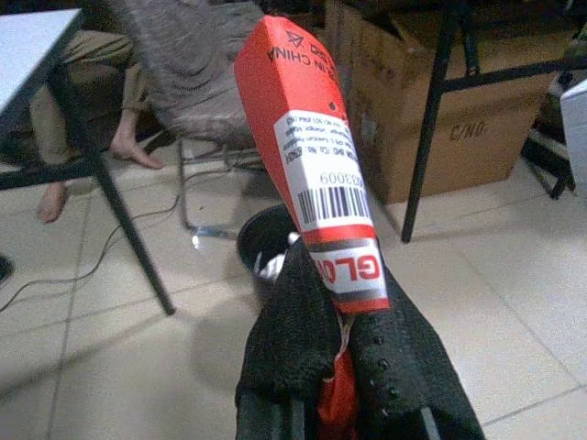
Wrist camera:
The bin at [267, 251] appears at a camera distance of 92.3 centimeters.
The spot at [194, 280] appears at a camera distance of 105.1 centimeters.
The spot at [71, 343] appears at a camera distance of 93.1 centimeters.
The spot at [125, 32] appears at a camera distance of 81.4 centimeters.
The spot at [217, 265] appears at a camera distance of 108.6 centimeters.
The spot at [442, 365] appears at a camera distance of 6.1 centimeters.
